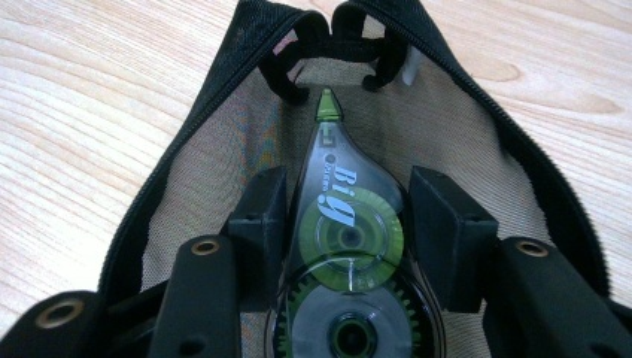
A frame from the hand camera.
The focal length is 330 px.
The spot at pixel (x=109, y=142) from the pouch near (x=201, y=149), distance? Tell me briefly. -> Estimated: 0.050 m.
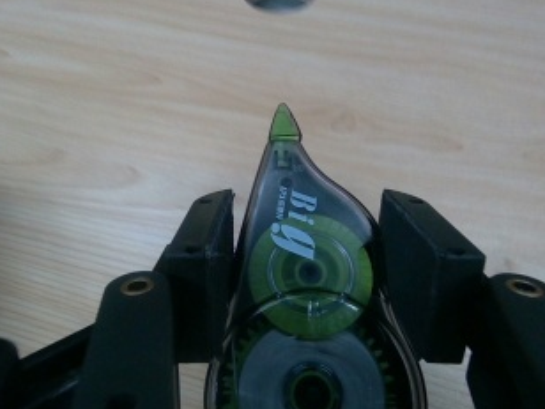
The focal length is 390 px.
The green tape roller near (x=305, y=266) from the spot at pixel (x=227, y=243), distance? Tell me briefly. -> Estimated: 0.020 m.
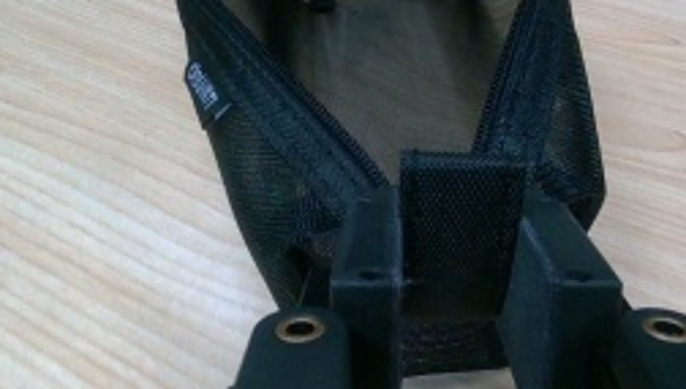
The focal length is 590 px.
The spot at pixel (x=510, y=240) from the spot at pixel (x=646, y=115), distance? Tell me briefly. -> Estimated: 0.155 m.
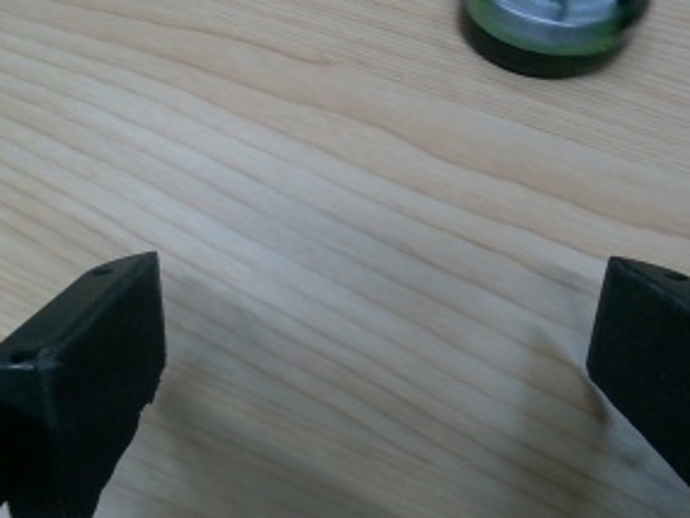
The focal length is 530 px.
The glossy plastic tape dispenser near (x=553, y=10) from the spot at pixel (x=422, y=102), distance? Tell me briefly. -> Estimated: 0.040 m.
